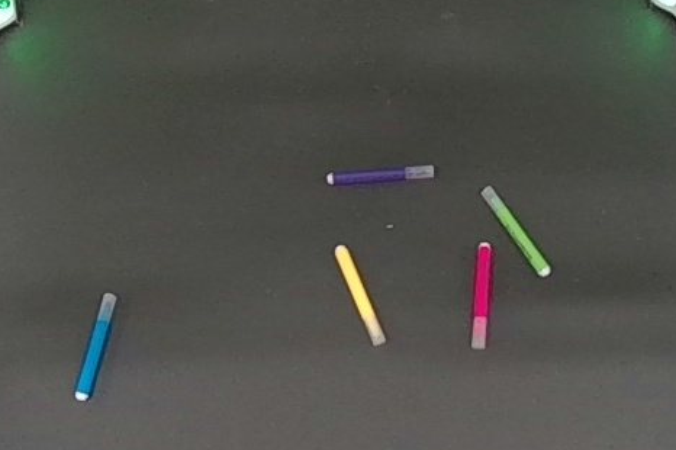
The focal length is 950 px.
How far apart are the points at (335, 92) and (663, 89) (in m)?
0.415
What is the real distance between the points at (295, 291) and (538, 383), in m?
0.304
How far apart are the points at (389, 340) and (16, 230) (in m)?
0.482
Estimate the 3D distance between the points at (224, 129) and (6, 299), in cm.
34.5
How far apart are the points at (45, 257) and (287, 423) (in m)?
0.368
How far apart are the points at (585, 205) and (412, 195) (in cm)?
21.0
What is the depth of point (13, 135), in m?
1.222
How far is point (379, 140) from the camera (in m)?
1.197
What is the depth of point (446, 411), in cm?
107.4
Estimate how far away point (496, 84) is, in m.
1.219
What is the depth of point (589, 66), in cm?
122.1
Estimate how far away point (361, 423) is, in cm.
107.3
